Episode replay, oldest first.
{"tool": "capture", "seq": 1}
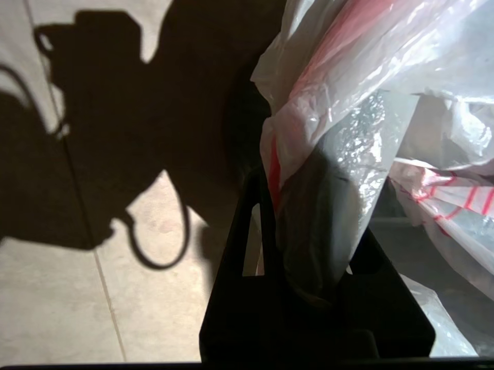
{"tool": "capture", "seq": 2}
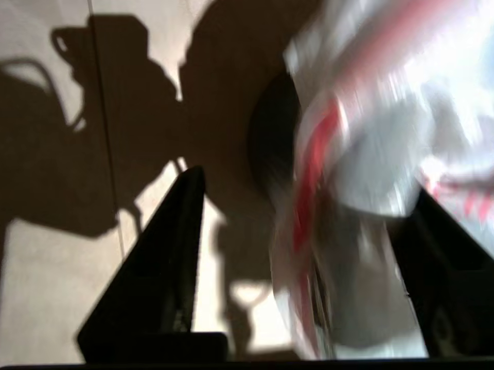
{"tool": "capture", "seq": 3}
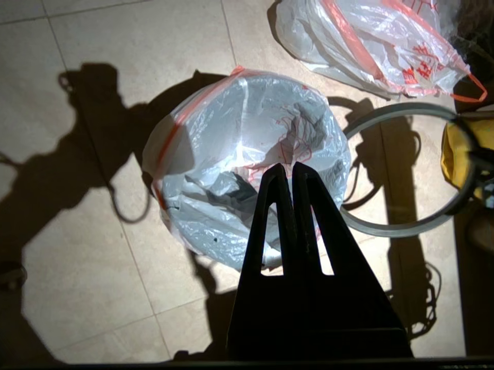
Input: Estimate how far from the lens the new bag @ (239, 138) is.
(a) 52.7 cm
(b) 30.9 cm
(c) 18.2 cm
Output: a
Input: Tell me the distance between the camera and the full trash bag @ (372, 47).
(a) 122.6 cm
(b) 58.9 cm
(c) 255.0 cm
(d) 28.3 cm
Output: b
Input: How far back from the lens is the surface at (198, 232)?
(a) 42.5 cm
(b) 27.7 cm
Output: a
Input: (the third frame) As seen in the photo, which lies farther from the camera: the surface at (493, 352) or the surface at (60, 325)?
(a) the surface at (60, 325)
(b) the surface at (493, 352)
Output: b
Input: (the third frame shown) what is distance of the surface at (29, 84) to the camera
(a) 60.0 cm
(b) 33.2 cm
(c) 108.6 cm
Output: a
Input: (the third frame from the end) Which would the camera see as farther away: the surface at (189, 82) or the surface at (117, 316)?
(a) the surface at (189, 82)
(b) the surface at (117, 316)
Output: b
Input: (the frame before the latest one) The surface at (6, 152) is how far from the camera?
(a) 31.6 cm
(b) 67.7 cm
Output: a
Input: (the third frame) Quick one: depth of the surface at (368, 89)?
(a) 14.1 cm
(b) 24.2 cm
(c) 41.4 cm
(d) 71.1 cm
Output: d
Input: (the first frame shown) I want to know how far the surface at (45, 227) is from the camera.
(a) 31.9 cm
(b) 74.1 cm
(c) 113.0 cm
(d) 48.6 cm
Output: a
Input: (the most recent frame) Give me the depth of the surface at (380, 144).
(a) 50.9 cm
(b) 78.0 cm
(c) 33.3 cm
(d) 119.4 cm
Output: b
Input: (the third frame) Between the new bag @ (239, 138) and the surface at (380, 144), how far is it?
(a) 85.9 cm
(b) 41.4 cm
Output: b
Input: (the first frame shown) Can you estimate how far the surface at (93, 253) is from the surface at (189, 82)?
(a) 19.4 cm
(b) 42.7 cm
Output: a
